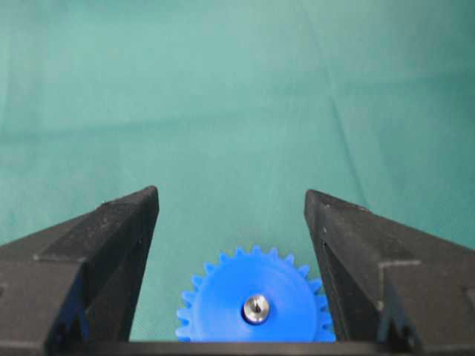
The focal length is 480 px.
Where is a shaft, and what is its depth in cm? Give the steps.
Location: (257, 307)
Opposite edges: (256, 295), (256, 324)
Span in pixels = 324 - 295 = 29 px
Physical span ~ 1.3 cm
Depth = focal length * physical span / span in pixels = 480 * 1.3 / 29 = 21.5 cm
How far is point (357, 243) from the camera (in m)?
0.109
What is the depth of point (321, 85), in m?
0.355
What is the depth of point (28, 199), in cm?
31.6
